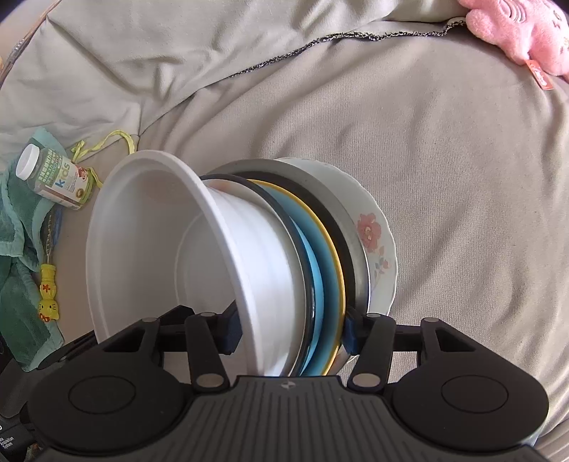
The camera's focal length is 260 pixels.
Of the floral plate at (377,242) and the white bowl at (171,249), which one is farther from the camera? That's the floral plate.
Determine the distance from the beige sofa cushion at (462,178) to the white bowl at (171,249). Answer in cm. Roughly 25.4 centimeters in a straight line.
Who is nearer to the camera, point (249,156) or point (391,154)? The closer one is point (391,154).
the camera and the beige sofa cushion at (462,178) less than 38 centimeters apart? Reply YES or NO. YES
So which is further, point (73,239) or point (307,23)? That's point (73,239).
